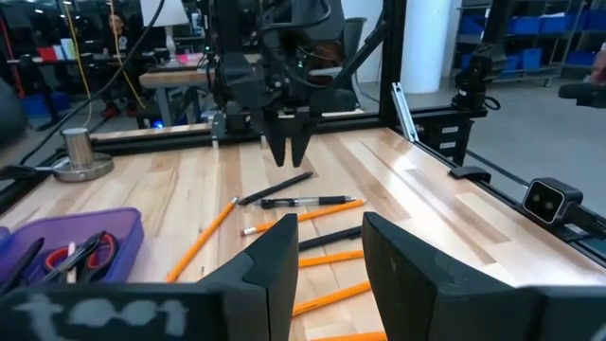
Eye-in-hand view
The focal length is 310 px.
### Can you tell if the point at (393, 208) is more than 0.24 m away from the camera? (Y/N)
Y.

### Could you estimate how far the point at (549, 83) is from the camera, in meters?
4.869 m.

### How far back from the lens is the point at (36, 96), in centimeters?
374.6 cm.

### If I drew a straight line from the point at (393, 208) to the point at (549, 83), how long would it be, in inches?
237.3 in.

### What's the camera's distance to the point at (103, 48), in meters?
3.566 m.

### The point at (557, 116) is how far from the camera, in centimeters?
337.6 cm.

